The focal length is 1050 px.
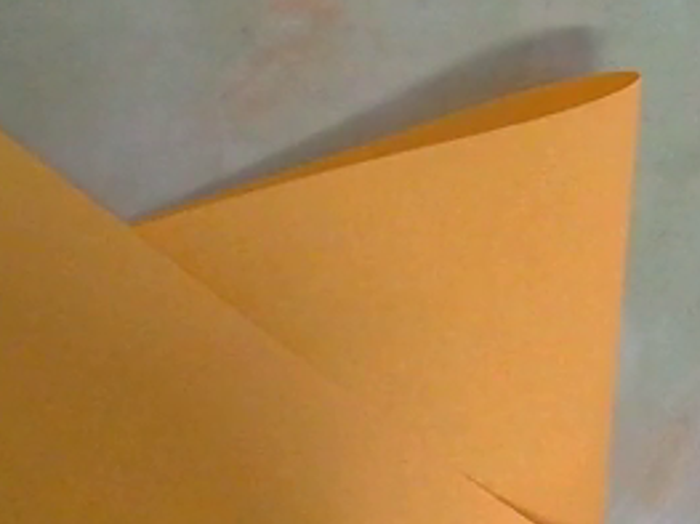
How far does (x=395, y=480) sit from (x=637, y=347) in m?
0.047

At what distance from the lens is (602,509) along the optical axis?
12.0cm

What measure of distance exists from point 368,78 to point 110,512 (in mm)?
36

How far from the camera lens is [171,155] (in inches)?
2.62

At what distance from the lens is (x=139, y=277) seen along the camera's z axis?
0.066 metres

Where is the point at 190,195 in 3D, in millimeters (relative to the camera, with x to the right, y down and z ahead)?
(-10, -4, 68)

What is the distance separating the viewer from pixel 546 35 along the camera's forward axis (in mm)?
95

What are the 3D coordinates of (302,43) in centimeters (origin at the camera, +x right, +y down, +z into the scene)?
(-0.3, -1.5, 7.3)

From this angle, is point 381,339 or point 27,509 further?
point 381,339

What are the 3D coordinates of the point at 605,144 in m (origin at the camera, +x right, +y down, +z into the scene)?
(0.024, -0.011, 0.101)

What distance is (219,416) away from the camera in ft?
0.242

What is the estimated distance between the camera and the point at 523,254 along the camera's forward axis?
0.316 ft

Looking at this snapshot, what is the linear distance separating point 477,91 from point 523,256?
0.054 ft

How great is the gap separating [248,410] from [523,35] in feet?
0.136

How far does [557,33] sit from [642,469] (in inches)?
2.50

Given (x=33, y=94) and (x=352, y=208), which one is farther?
(x=352, y=208)

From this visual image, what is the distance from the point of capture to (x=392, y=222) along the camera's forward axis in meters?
0.082

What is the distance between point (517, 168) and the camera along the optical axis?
9.2cm

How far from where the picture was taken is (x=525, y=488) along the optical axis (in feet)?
0.352

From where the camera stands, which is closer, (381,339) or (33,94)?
(33,94)

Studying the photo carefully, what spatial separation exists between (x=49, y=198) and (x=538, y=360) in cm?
5.8
